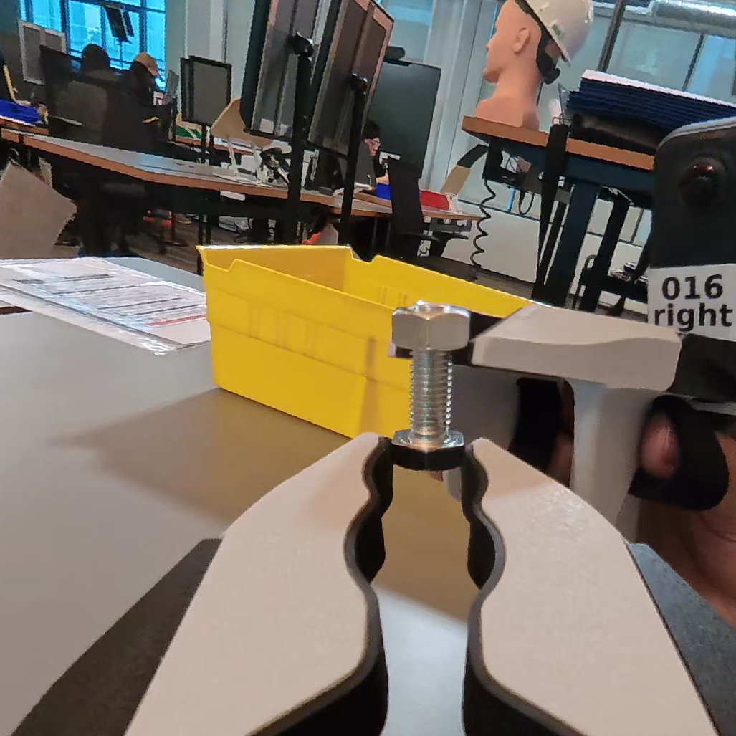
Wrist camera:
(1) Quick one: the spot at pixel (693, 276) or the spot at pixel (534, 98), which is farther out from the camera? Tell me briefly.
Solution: The spot at pixel (534, 98) is more distant.
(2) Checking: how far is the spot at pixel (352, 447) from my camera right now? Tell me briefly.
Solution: Roughly 11.9 cm.
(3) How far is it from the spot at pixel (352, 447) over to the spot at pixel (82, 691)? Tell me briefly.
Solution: Somewhere around 6.4 cm.
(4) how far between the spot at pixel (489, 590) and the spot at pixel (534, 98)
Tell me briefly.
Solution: My estimate is 188.0 cm.
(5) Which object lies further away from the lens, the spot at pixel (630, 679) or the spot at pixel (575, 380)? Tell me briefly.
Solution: The spot at pixel (575, 380), by depth.
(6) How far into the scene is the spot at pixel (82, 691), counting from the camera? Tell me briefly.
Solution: The depth is 6.8 cm.
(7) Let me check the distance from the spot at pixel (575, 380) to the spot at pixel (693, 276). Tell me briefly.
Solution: My estimate is 12.2 cm.
